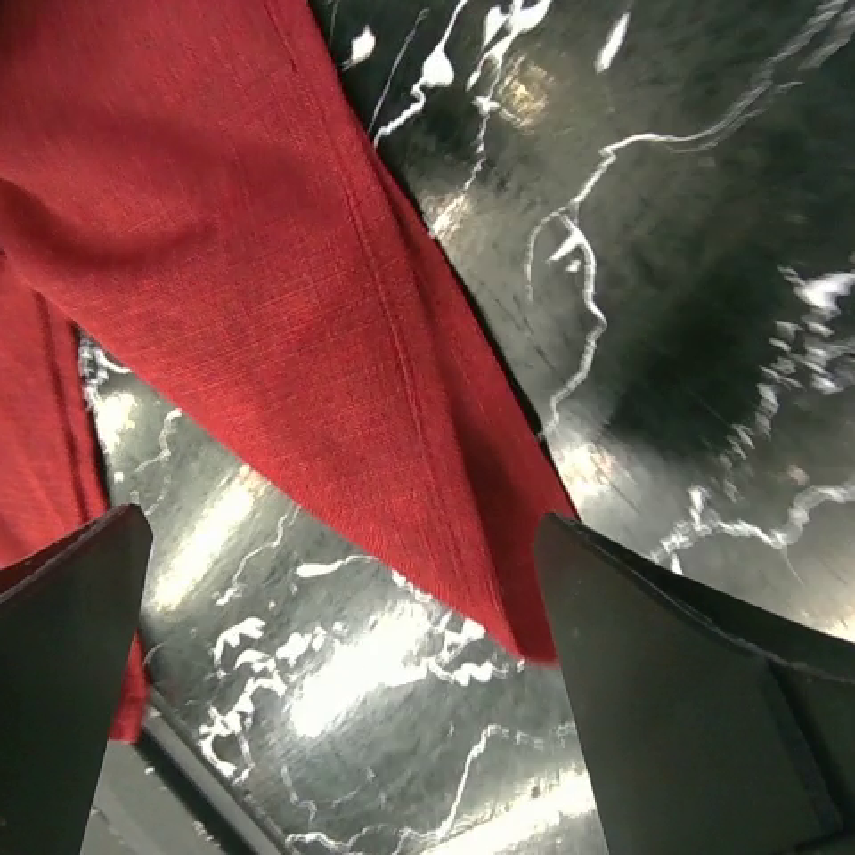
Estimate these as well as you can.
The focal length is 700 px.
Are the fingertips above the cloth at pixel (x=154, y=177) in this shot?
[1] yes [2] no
[2]
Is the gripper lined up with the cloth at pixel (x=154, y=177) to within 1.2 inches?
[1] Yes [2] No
[2]
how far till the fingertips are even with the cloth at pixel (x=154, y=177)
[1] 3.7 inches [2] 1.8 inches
[1]
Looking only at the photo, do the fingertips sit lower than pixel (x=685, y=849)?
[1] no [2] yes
[1]
